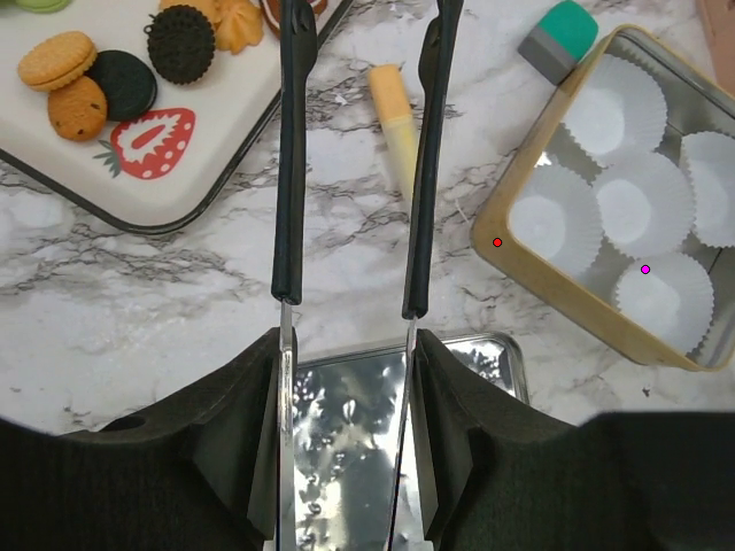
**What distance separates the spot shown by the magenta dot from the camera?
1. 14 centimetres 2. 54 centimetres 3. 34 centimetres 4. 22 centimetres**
3

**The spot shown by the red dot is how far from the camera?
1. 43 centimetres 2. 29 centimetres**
2

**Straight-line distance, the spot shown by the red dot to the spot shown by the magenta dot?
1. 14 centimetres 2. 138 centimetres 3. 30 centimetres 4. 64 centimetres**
1

